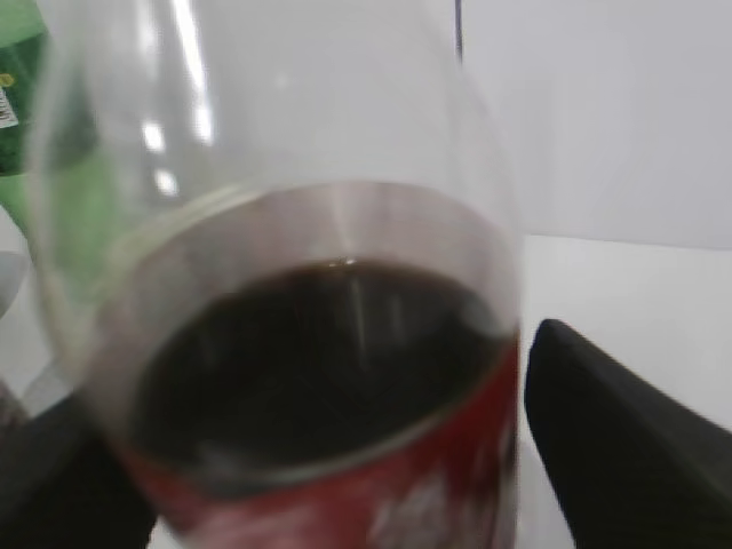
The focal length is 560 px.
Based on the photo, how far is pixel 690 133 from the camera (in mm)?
246

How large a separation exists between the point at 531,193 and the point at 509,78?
0.205 ft

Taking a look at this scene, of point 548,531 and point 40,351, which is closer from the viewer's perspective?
point 548,531

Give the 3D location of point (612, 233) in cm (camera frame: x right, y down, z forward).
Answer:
(12.3, -1.0, 28.5)

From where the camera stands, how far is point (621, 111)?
0.833 ft

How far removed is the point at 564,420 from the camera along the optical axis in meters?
0.09

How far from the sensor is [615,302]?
23.2 cm

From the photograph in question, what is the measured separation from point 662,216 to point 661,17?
9.2cm

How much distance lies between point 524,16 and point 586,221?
0.11 m

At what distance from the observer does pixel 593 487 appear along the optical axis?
8.5 centimetres

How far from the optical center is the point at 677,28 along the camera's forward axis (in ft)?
0.74

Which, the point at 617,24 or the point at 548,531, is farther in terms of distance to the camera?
the point at 617,24

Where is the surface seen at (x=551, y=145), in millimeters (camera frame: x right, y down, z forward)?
(91, -53, 279)

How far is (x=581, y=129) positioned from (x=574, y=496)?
213 mm

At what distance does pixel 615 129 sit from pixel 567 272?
7.0cm

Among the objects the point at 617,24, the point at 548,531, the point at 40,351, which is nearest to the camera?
the point at 548,531

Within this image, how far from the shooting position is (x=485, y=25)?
260mm

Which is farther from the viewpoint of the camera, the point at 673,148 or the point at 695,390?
the point at 673,148

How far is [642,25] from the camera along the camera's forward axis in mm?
230

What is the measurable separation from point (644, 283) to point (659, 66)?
0.09 metres

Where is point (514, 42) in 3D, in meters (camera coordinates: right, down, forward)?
(0.067, -0.097, 0.259)

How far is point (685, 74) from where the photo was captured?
23.4 centimetres

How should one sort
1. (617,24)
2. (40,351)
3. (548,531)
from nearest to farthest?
1. (548,531)
2. (617,24)
3. (40,351)
